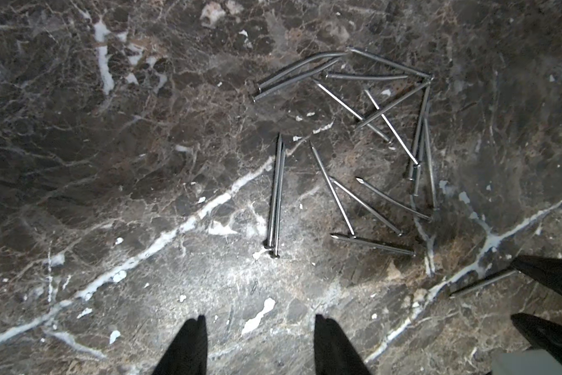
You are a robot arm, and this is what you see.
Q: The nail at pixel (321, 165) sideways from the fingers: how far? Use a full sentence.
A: The lateral move that lines the hand up with the nail at pixel (321, 165) is 42 millimeters right.
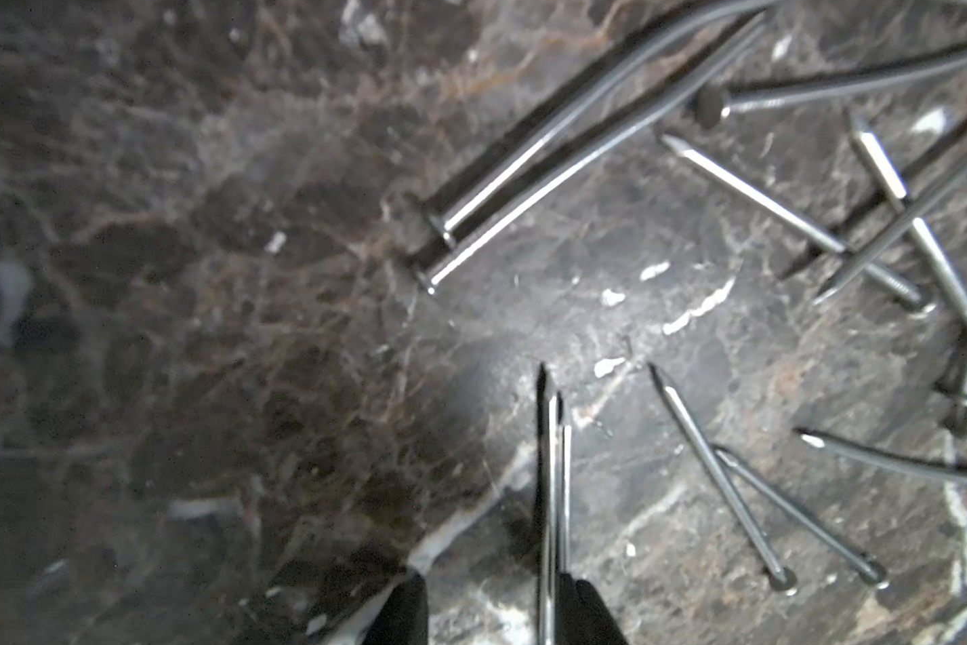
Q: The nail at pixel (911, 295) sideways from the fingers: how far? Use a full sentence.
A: The lateral move that lines the hand up with the nail at pixel (911, 295) is 91 millimeters right.
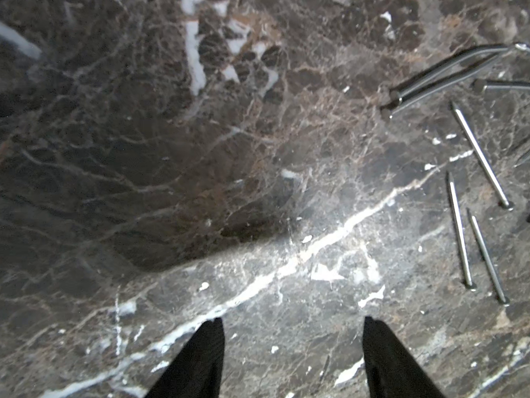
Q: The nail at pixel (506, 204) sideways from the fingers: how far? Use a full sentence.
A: The lateral move that lines the hand up with the nail at pixel (506, 204) is 128 millimeters right.
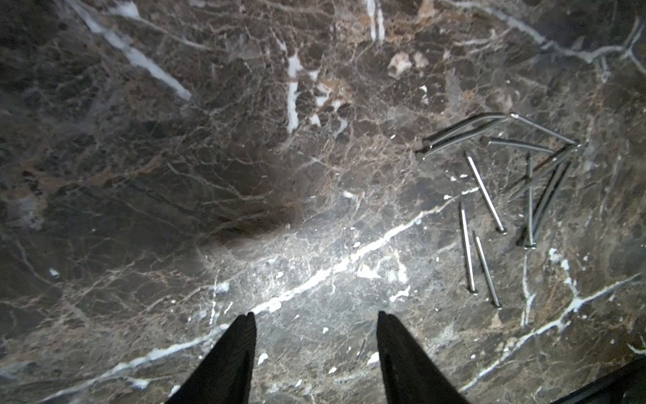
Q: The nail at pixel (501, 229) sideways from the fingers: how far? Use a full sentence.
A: The lateral move that lines the hand up with the nail at pixel (501, 229) is 149 millimeters right.
